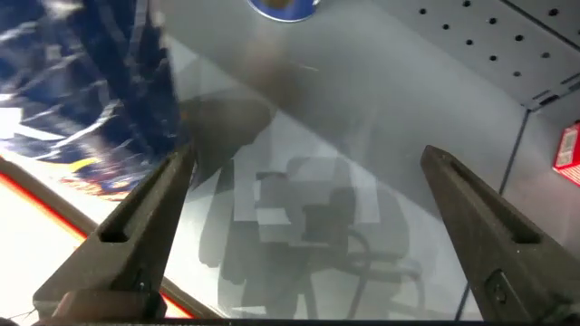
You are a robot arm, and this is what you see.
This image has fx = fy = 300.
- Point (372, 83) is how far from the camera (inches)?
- Roughly 10.6 in from the viewpoint.
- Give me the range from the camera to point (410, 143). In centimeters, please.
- That's 25.5 cm.
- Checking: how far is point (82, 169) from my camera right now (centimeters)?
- Roughly 11.0 cm from the viewpoint.
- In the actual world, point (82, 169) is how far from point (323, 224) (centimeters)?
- It comes to 15.0 cm.
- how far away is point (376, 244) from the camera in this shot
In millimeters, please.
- Roughly 215 mm from the viewpoint.
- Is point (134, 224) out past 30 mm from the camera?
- yes
